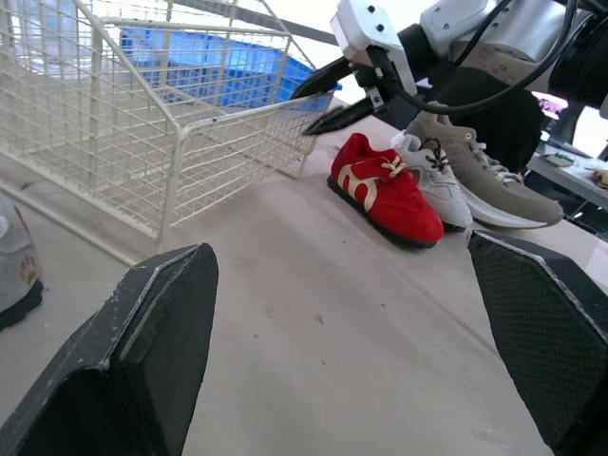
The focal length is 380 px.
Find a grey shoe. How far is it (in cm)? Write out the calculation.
Location: (497, 195)
Opposite edges: (413, 120), (535, 227)
Span in the image = √((535 − 413)² + (227 − 120)²) = 162 px
Physical span ≈ 21.9 cm
Depth = focal length × physical span / span in the image = 380 × 21.9 / 162 = 51.4 cm
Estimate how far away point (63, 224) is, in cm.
25.9
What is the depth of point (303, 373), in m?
0.22
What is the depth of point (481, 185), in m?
0.51
